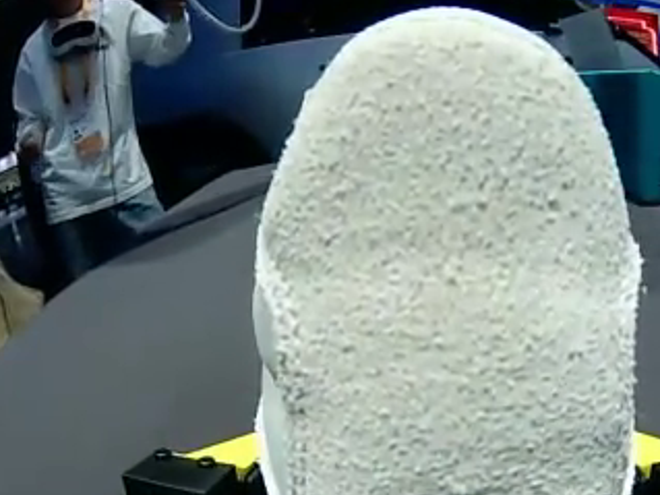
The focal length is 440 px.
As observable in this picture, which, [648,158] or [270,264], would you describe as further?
[648,158]

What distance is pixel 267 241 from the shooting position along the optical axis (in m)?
0.074

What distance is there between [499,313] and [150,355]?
0.243 metres

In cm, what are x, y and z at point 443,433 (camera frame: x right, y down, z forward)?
(1.6, 2.8, 6.0)

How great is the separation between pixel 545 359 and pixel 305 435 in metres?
0.040

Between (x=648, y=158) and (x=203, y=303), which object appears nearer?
(x=203, y=303)

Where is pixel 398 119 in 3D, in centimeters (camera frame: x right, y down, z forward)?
(1.0, -2.0, 6.5)

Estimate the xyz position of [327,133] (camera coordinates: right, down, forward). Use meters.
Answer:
(-0.001, -0.018, 0.068)

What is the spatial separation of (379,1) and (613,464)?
278.6 centimetres

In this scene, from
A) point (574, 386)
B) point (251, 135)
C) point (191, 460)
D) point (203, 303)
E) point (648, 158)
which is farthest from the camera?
point (251, 135)

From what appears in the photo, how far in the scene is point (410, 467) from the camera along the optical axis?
61 mm

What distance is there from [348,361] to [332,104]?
4.0 centimetres

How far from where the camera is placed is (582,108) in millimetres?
59

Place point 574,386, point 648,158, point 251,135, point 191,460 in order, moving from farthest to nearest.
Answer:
point 251,135, point 648,158, point 191,460, point 574,386

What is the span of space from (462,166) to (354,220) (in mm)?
18

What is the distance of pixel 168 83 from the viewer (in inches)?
99.80

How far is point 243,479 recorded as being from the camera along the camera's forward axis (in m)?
0.085

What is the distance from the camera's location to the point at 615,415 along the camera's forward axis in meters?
0.055

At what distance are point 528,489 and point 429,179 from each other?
0.167ft

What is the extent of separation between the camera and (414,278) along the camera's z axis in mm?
63

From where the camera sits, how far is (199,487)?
72 mm

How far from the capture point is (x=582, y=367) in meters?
0.056

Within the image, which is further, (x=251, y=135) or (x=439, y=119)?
(x=251, y=135)
